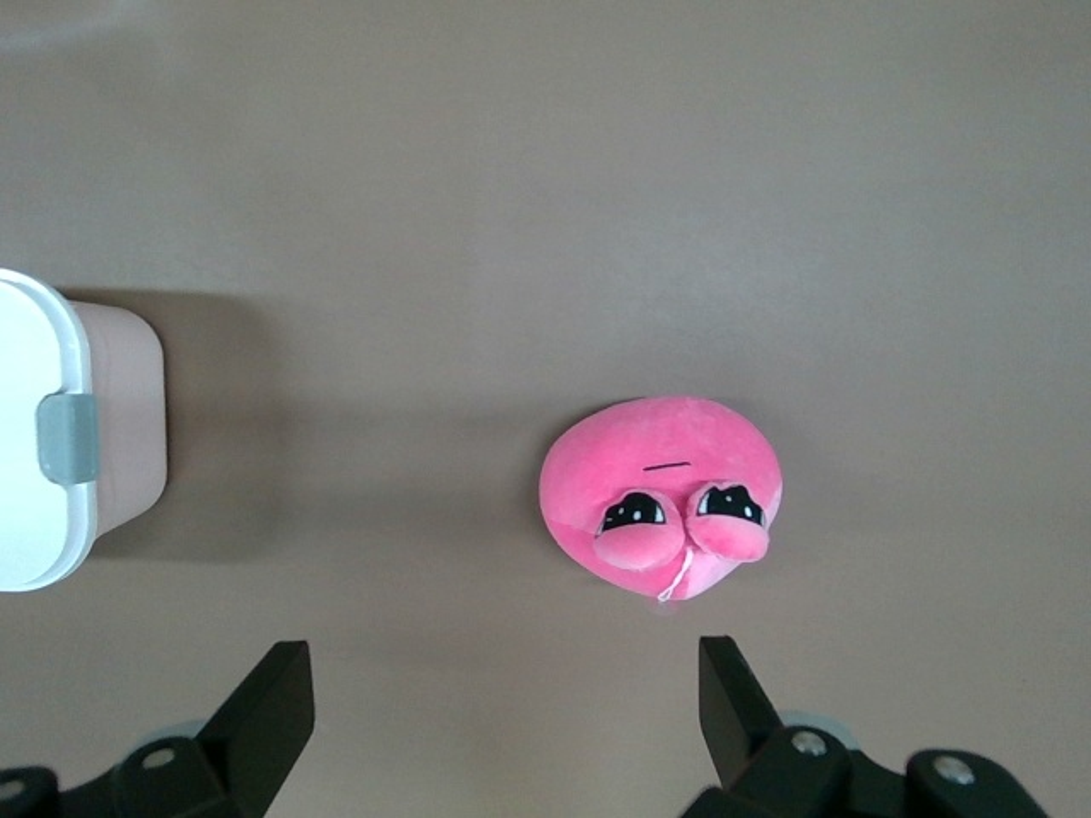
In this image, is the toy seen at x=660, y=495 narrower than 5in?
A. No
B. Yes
A.
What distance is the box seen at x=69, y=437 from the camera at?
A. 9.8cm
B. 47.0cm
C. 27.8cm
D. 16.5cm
B.
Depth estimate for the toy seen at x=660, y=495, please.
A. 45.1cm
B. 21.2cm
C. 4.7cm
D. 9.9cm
A.
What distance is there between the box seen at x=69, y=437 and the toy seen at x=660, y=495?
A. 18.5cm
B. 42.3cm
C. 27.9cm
B.
